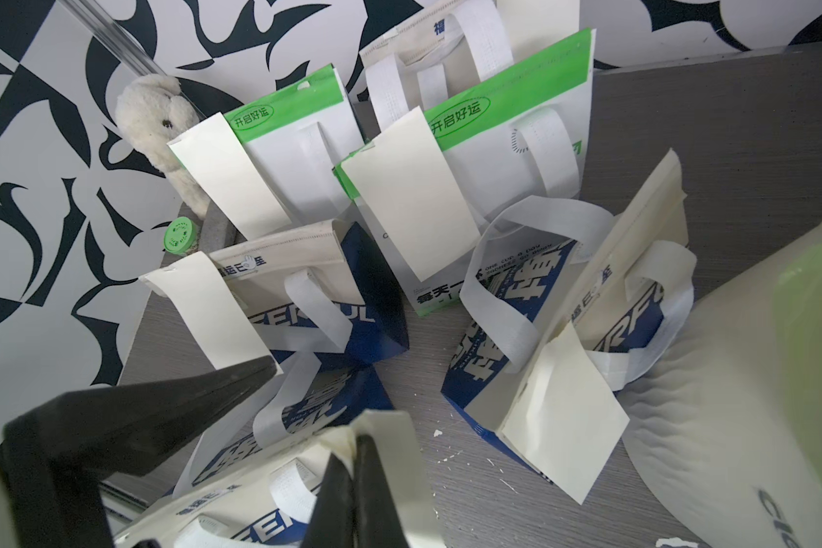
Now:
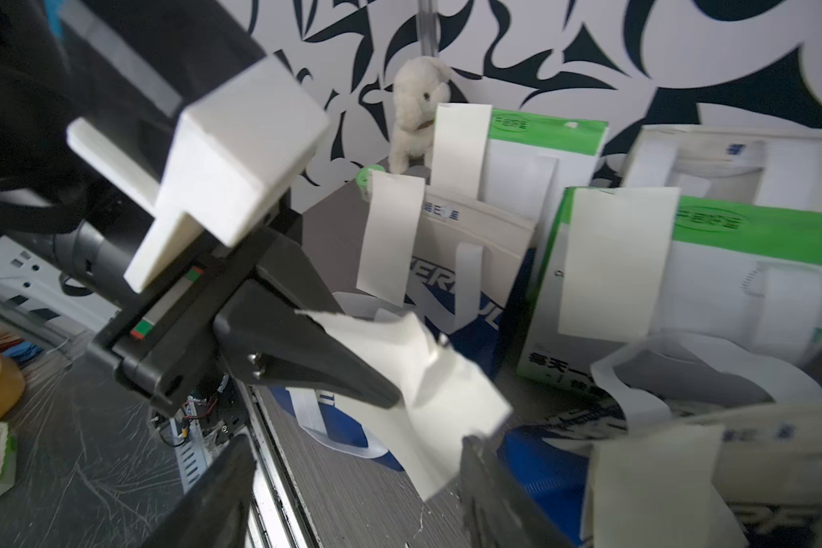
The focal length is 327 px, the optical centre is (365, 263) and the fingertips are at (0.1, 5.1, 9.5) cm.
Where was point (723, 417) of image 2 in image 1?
[567, 309]
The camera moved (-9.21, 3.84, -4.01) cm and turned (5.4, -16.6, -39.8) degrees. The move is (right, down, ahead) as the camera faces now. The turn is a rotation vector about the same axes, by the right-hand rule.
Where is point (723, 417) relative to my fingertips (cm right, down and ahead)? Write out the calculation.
In image 1: (567, 309)
Lens distortion: small
Without the rotation = (567, 309) rotated by (-5.4, 16.6, 39.8) degrees = (615, 546)
Shift in y = 546 − 417 = 129 px
Pixels from centre = 546 − 263 = 283 px
Depth = (focal length × move down − pixels from centre × move ahead) ÷ shift = (327 × 3.84 − 283 × (-4.01)) ÷ 129 = (1255.68 − (-1134.83)) ÷ 129 = 2390.51 ÷ 129 = 18.5 cm
Right of the camera ≈ 20.3 cm
Down from the camera ≈ 8.1 cm
From the fingertips = (right, down, depth) − fingertips = (20.3, 8.1, 18.5) − (0.1, 5.1, 9.5) = (20.2, 3.0, 9.0) cm
Would the fingertips close on that exact spot? no
